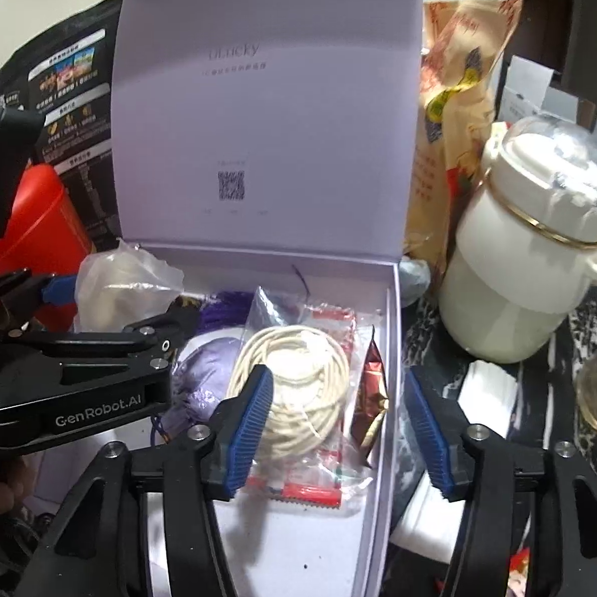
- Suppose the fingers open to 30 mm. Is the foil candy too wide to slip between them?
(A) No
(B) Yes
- A
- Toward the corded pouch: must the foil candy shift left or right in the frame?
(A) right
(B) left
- B
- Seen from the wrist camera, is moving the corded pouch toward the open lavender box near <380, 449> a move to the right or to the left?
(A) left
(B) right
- B
